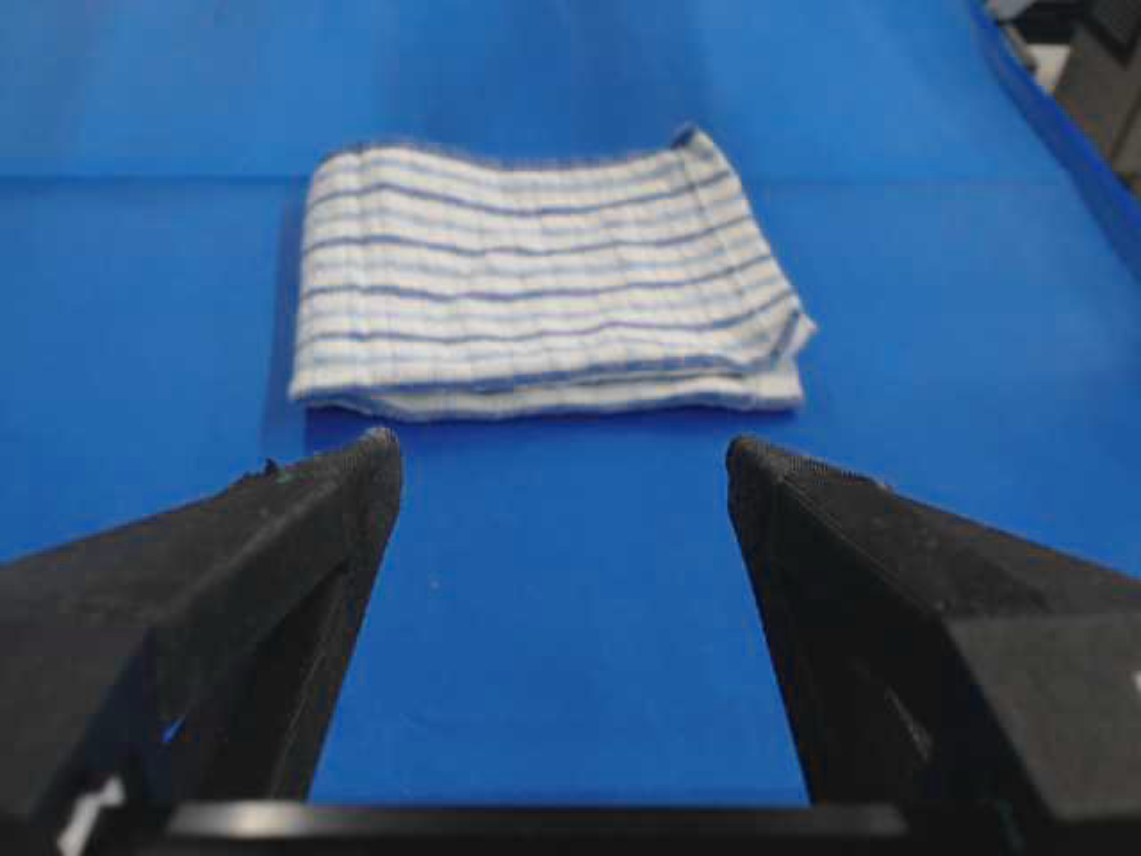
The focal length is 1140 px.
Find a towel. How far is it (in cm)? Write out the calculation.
Position in the image: (544, 275)
Opposite edges: (300, 286), (781, 269)
Size in the image = √((781 - 300)² + (286 - 269)²) = 481 px
Physical size ≈ 18.2 cm
Depth = focal length × physical size / size in the image = 1140 × 18.2 / 481 = 43.1 cm
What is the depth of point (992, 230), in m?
0.495
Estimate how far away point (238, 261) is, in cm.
44.6
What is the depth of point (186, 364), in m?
0.403
